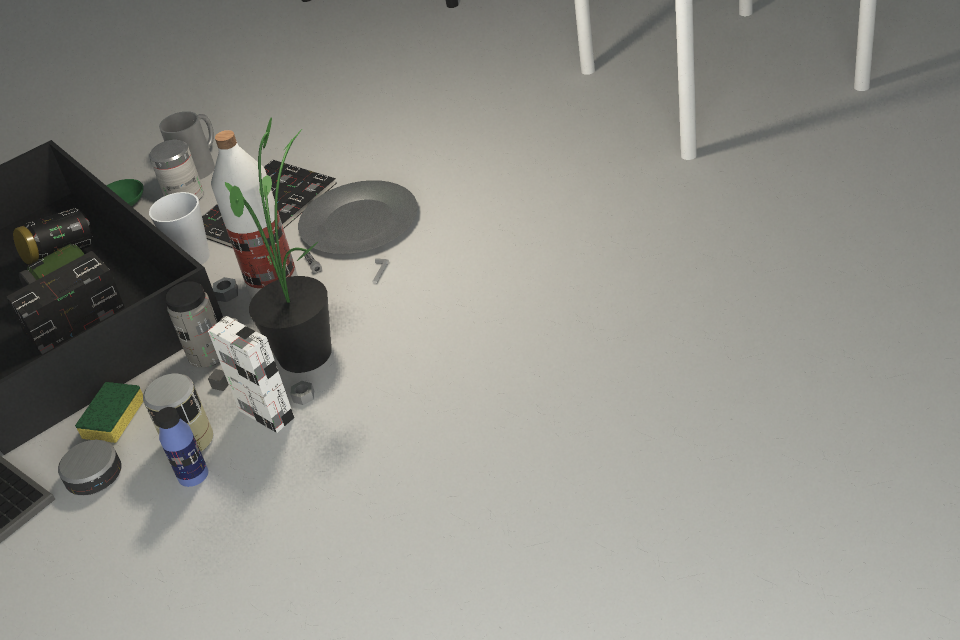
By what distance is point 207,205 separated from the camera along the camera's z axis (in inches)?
89.38

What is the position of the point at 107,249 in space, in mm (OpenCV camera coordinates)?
(-685, -130, 2201)

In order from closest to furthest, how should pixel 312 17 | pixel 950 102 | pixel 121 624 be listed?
pixel 121 624
pixel 950 102
pixel 312 17

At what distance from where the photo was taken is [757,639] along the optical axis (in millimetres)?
1410

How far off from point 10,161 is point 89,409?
0.672m

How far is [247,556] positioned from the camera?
1613 millimetres

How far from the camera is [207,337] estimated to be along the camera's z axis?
187.7 cm

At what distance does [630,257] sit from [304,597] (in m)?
0.788

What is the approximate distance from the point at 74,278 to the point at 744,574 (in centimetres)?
118.3

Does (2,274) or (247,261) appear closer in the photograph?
(247,261)

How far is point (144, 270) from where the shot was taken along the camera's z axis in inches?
84.08

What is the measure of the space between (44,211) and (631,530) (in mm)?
1386

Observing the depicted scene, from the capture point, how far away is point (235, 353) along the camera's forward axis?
170.5 centimetres

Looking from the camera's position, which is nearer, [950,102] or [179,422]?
[179,422]

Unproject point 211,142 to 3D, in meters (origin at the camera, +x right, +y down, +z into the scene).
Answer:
(-0.534, -0.353, 2.382)

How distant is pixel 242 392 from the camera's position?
177.6 centimetres

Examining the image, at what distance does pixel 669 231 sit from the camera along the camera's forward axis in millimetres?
2013
